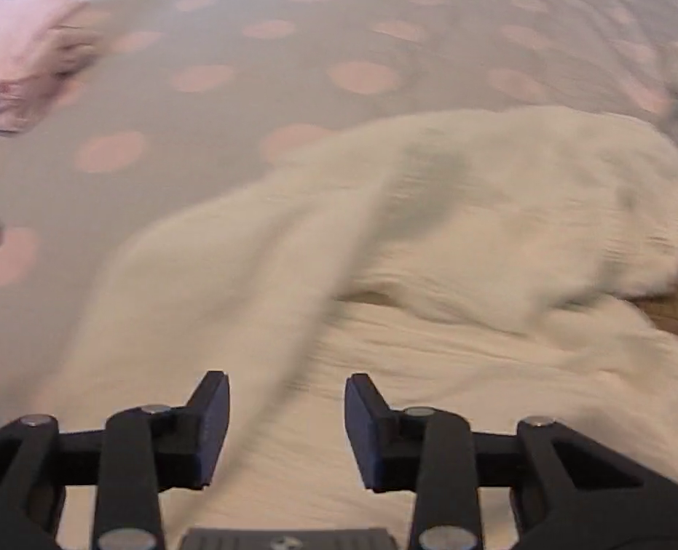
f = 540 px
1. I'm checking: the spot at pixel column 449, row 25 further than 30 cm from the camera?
yes
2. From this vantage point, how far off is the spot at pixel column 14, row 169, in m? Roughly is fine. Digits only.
0.48
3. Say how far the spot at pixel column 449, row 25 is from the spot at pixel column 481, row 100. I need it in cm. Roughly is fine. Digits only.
21
